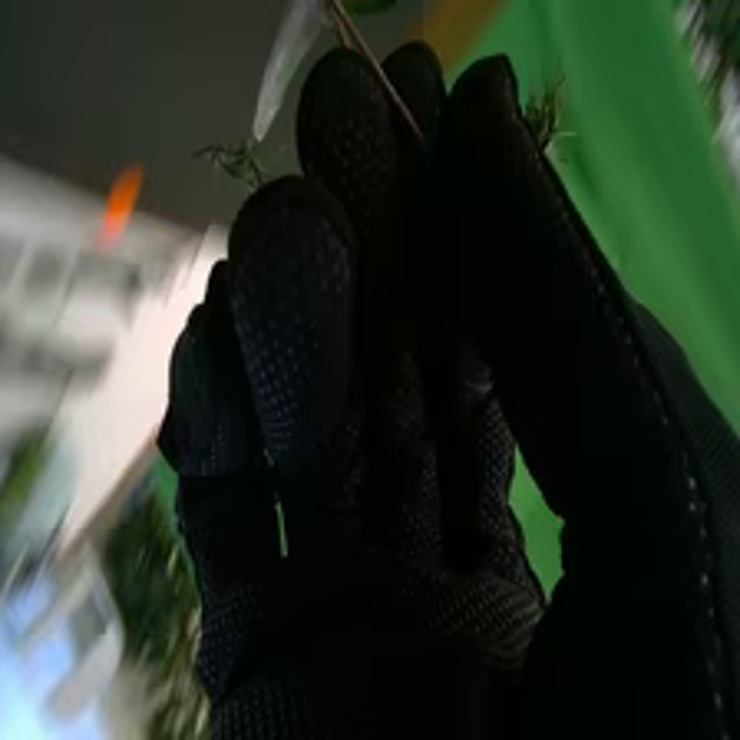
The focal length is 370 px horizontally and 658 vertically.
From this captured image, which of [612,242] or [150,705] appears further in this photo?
[150,705]

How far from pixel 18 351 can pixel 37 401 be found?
4.3 centimetres

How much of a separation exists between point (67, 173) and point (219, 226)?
0.367ft

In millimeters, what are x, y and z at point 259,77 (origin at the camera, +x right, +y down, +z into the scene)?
(-65, -93, 211)

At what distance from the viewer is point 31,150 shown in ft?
0.48

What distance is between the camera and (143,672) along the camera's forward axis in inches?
101.28

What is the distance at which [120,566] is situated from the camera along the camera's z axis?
258.9cm

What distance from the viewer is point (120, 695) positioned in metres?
2.55

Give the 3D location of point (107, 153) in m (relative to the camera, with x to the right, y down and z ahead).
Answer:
(-0.123, -0.056, 0.171)

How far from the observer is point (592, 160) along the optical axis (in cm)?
119.8

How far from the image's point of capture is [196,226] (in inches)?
9.94

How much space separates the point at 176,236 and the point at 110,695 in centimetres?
313.3

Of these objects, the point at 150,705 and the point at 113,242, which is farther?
the point at 150,705

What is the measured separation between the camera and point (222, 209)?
0.26 m

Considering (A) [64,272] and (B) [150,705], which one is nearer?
(A) [64,272]

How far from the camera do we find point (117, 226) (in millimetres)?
202

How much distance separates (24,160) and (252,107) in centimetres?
10.8
